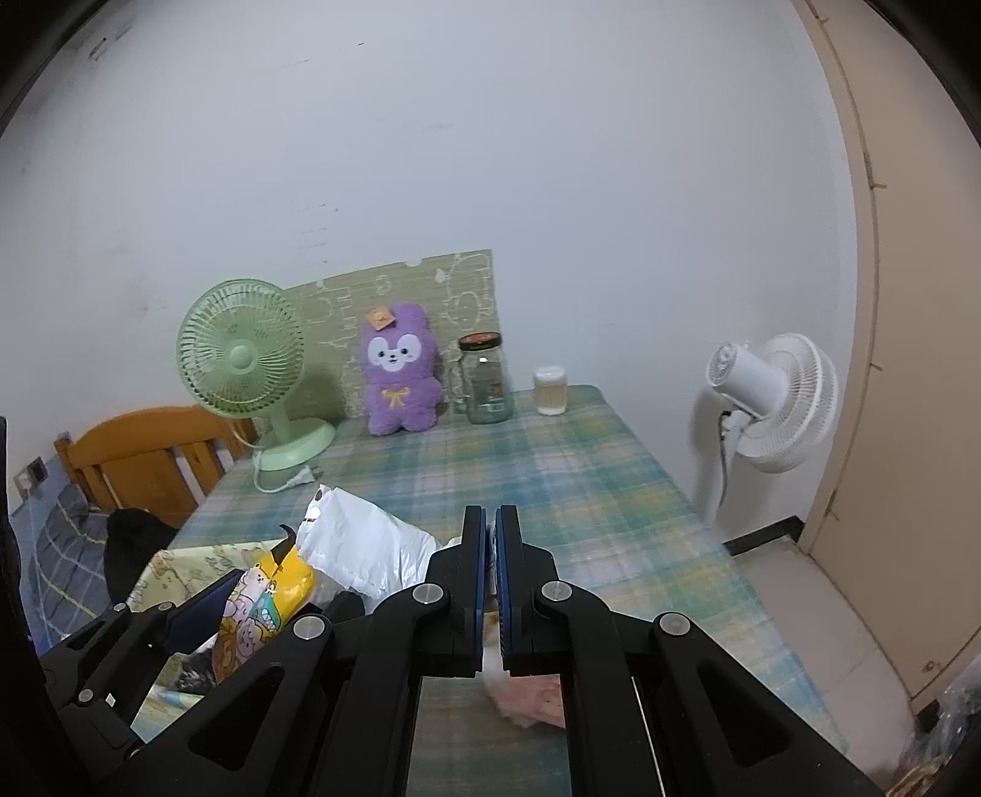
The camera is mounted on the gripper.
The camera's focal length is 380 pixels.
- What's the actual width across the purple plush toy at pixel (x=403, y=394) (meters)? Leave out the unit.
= 0.122
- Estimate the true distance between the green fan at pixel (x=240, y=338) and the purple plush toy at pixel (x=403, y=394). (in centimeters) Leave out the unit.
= 27.9
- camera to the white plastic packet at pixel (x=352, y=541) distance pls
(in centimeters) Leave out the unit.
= 11.8
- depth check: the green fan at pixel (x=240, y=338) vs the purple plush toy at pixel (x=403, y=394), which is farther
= purple plush toy
